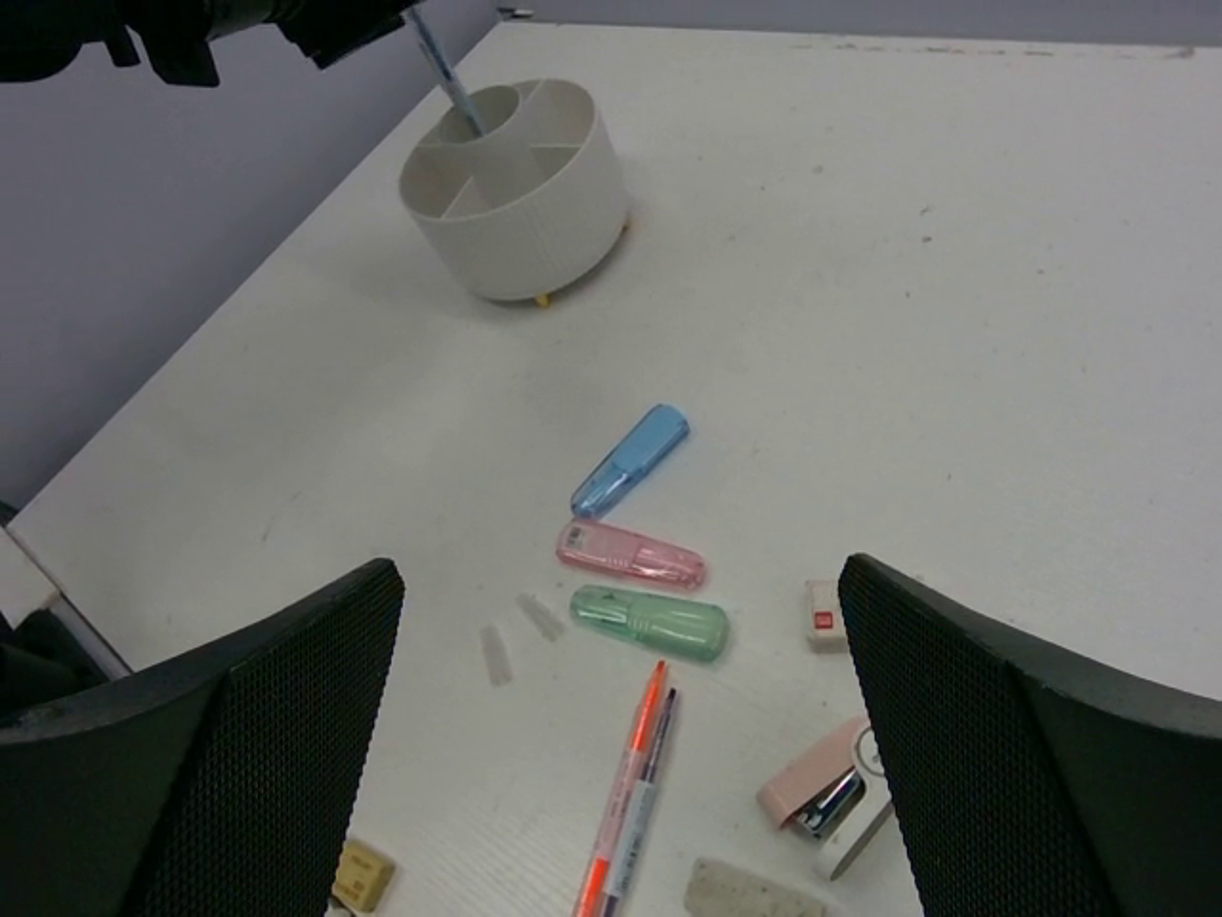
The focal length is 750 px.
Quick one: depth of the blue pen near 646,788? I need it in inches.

13.4 in

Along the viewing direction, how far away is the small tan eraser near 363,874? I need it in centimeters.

35.5 cm

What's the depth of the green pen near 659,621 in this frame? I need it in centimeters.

37.6 cm

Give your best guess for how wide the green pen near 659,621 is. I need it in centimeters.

2.6 cm

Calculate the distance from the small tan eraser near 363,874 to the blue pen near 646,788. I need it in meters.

0.144 m

